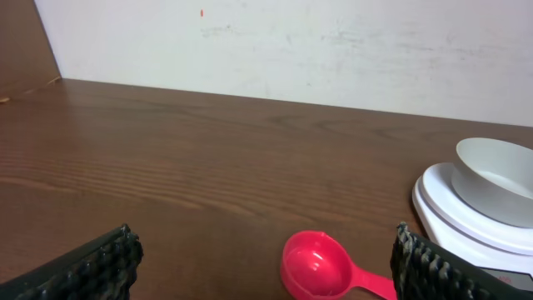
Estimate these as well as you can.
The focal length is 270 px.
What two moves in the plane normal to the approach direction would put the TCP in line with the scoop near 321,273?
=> Right 50 mm, down 141 mm
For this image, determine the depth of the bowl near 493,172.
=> About 325 mm
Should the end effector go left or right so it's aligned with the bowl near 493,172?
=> Right
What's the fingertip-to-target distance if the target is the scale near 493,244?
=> About 289 mm
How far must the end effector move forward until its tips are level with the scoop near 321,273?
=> About 104 mm
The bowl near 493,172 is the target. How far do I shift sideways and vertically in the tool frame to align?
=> Right 274 mm, down 94 mm
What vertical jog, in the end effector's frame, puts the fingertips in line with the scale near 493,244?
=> Down 129 mm
